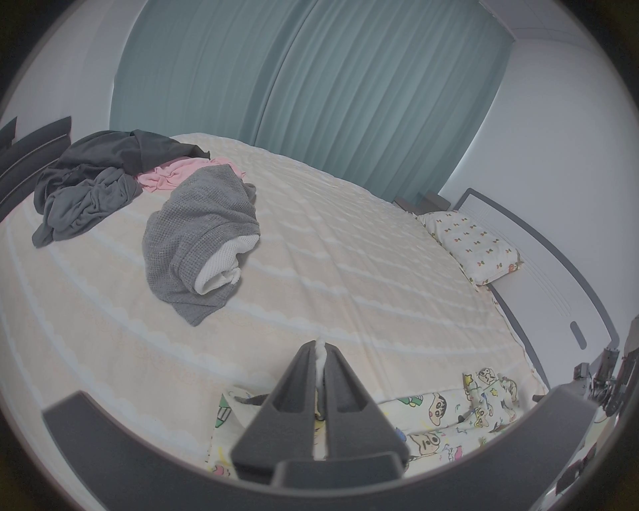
Check whether the surface at x=460, y=293 lies at a greater depth than the surface at x=203, y=204.
a) Yes
b) No
=> a) Yes
Check whether the surface at x=376, y=186 lies at a greater depth than the surface at x=422, y=385.
a) No
b) Yes
=> b) Yes
Check whether the surface at x=328, y=333 lies at a greater depth than the surface at x=233, y=138.
a) Yes
b) No
=> b) No
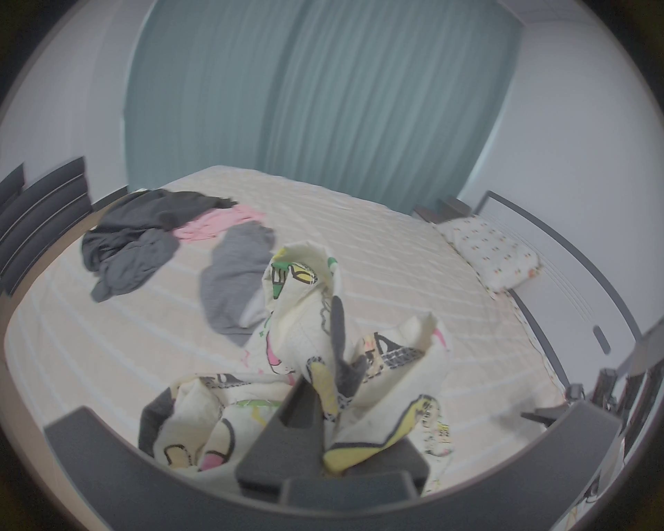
Check whether the surface at x=186, y=187 lies at a greater depth than the surface at x=331, y=157.
a) Yes
b) No
=> b) No
Check whether the surface at x=303, y=115 lies at a greater depth than the surface at x=298, y=173.
a) Yes
b) No
=> b) No
Check whether the surface at x=476, y=382 lies at a greater depth than the surface at x=257, y=155.
a) No
b) Yes
=> a) No
